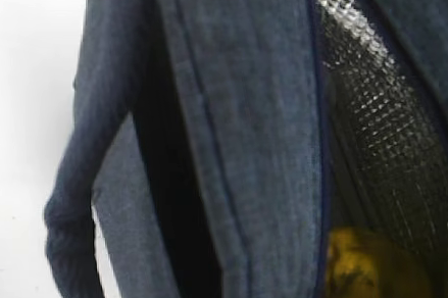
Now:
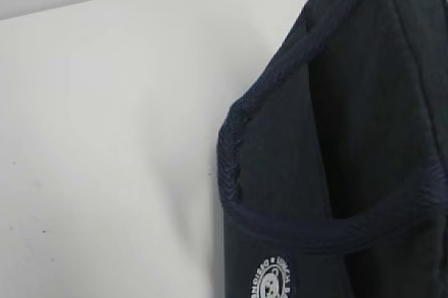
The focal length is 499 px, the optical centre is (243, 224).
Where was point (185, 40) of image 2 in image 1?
out of view
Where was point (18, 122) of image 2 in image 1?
out of view
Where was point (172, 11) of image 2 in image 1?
out of view
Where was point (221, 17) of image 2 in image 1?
out of view
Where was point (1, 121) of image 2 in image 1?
out of view
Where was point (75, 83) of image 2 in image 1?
out of view
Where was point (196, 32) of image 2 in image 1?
out of view
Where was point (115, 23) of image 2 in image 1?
out of view
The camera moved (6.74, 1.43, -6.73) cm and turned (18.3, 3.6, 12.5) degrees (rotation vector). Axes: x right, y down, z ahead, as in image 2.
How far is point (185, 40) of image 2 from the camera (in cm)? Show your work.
Same point in image 1: out of view, so can't triangulate
Depth by eye ~ 25.9 cm
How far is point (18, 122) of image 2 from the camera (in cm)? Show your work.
Same point in image 1: out of view, so can't triangulate
Depth by eye ~ 23.7 cm
